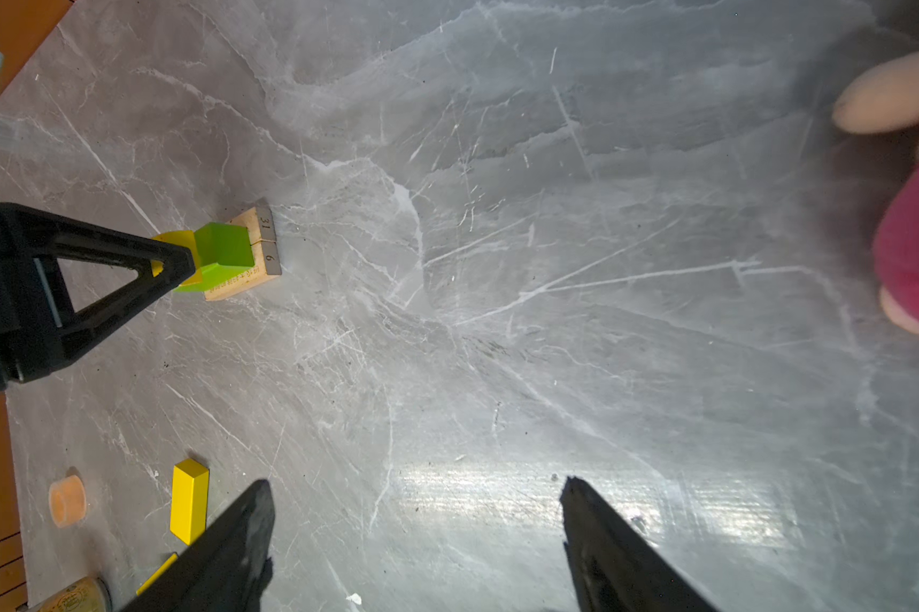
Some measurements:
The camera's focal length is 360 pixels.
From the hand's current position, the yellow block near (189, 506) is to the left.
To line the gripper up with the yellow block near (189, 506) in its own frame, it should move 198 mm to the left and 211 mm down.
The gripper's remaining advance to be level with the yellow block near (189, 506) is 143 mm.
